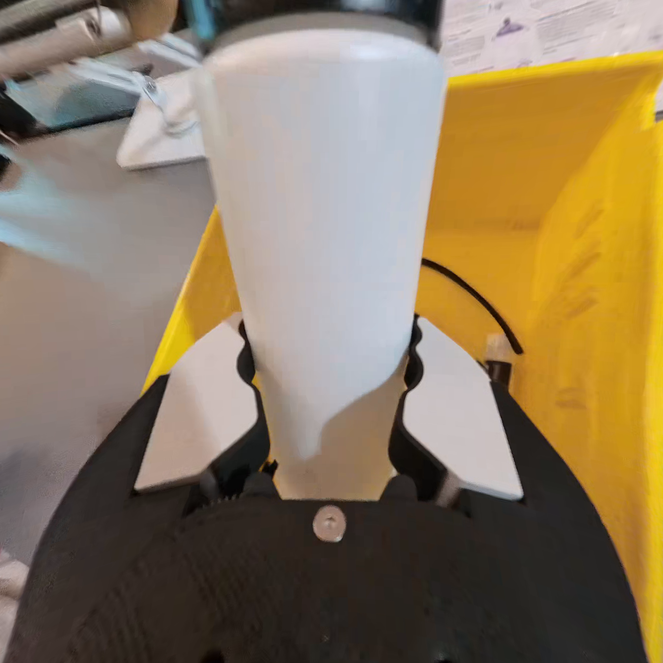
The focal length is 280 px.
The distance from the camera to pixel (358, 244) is 72 millimeters.
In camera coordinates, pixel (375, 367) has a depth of 97 millimeters.
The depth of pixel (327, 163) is 61 millimeters.
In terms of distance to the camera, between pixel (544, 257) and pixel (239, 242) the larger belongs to pixel (544, 257).
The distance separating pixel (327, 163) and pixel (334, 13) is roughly 24 millimeters.
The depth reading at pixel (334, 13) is 52 millimeters.
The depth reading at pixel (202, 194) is 342 millimeters.
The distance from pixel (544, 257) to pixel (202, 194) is 359 millimeters.
